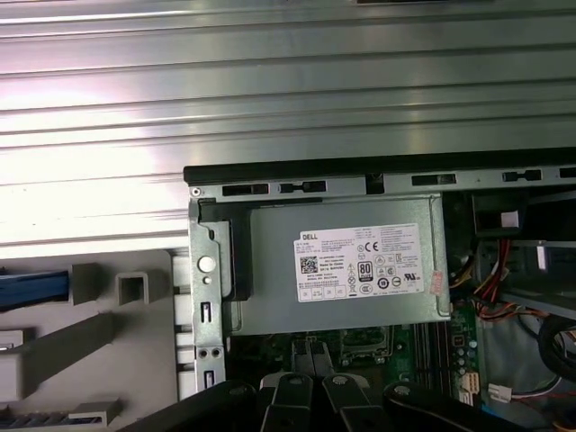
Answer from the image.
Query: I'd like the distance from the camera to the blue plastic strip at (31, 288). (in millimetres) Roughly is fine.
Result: 280 mm
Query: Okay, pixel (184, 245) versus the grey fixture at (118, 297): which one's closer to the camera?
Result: The grey fixture at (118, 297)
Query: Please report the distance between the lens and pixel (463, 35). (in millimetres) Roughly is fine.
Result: 393 mm
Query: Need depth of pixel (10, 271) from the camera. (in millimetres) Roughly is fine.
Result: 361 mm
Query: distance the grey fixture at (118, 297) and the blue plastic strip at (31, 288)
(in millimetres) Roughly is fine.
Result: 67 mm
